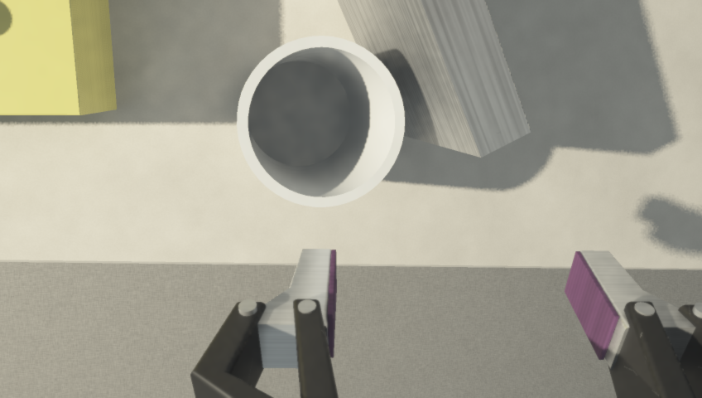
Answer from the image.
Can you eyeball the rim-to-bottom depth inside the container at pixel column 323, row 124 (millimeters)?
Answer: 97
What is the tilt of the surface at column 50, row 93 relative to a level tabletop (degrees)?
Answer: 0
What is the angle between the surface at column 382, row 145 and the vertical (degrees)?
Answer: 0
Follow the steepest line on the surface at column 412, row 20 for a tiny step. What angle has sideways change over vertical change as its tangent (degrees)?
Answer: 0
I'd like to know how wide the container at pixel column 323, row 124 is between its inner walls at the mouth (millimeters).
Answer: 68
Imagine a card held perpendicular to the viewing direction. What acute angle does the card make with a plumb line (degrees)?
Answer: 73
